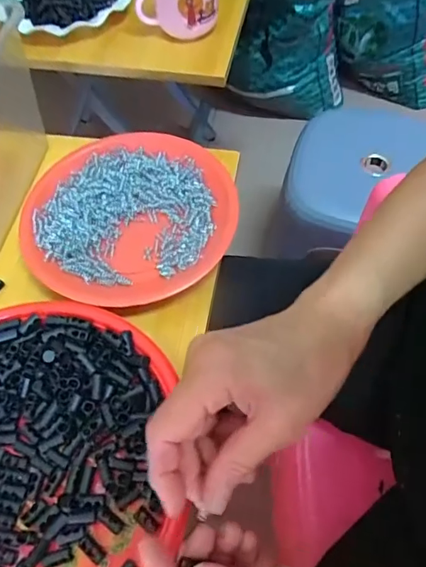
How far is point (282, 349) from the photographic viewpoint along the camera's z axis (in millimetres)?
246

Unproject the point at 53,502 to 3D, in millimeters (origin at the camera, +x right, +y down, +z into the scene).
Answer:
(-109, 150, 333)

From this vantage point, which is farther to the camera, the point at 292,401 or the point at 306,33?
the point at 306,33

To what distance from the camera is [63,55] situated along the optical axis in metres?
0.601

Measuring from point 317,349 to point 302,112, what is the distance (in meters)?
1.114

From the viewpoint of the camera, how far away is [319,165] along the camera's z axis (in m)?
0.849

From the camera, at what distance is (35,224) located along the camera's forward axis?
0.434 meters

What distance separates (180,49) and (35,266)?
34.8 centimetres

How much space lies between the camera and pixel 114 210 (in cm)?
45.4

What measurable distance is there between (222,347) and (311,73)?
107.7cm

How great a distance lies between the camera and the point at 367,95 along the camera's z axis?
125.7 cm

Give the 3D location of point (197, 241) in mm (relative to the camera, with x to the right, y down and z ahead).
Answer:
(-14, -38, 434)

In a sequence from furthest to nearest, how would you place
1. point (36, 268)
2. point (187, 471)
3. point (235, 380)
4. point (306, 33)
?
point (306, 33), point (36, 268), point (187, 471), point (235, 380)

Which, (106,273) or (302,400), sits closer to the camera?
(302,400)

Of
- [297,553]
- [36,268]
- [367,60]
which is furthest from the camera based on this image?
[367,60]

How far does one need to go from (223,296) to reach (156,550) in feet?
0.683

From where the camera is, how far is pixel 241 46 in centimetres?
101.5

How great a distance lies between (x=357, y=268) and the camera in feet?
0.967

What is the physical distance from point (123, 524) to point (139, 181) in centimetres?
30.0

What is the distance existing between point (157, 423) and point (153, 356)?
0.128m

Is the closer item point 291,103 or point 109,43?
point 109,43

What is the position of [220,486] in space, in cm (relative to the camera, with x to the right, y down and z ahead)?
(0.4, 10.6, 25.4)

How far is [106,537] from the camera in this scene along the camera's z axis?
326mm
